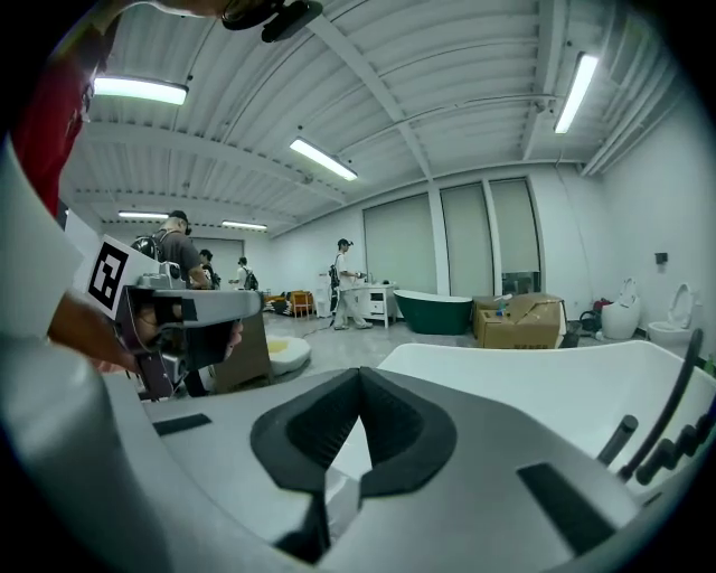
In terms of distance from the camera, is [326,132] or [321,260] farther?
[321,260]

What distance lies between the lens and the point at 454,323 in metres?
2.379

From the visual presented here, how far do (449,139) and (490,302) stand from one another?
256.3 centimetres

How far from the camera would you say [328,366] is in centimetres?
186.0

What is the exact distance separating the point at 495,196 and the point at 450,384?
11.672ft

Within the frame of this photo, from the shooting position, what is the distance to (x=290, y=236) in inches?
230.54

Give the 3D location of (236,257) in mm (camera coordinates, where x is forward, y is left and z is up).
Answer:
(5461, 4578, 1020)

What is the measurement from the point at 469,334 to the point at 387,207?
10.346 feet

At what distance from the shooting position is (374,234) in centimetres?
400.5

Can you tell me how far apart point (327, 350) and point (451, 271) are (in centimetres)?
270.6

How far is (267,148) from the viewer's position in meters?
1.997

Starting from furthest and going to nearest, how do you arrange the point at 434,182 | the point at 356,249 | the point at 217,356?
the point at 356,249 > the point at 434,182 > the point at 217,356

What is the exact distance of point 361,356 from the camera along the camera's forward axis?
2.091m

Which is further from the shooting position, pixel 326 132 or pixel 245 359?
pixel 326 132

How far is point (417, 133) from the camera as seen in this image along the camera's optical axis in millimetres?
1936

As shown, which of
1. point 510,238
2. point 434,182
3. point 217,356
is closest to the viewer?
point 217,356

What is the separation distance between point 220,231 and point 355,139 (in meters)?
5.621

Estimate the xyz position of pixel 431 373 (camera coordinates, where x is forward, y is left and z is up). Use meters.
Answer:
(0.647, -0.311, -0.380)

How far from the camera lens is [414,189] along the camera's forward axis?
3.262m

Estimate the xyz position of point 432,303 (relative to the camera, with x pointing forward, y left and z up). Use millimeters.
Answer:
(2475, -1130, -288)

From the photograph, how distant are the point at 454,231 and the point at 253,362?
3715 mm

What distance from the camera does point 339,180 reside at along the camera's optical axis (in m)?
3.258
